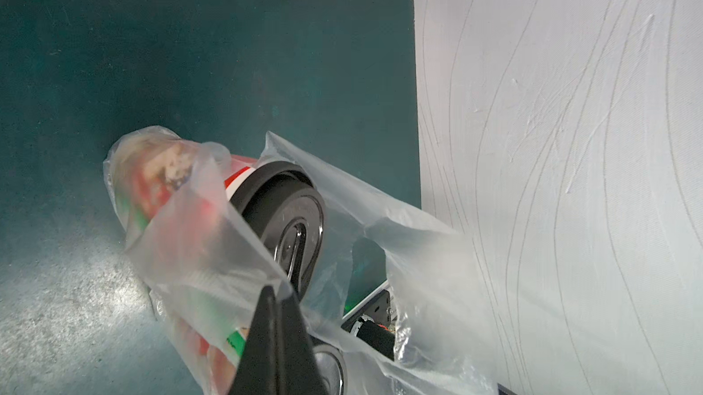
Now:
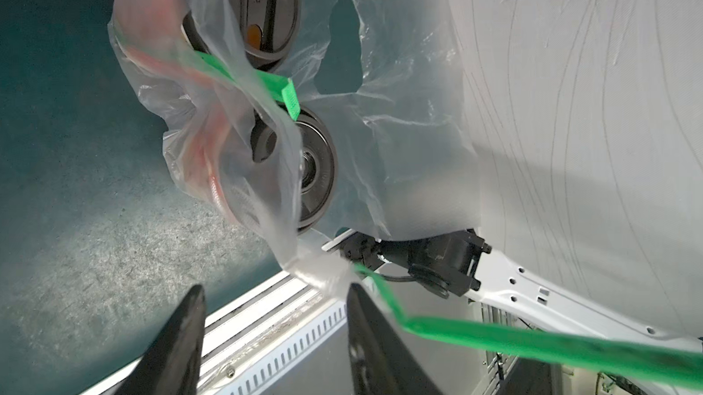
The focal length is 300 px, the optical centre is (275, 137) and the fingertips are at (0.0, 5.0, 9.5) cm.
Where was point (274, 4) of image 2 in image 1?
[303, 244]
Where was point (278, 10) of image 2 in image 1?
[306, 249]
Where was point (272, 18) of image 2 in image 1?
[300, 257]
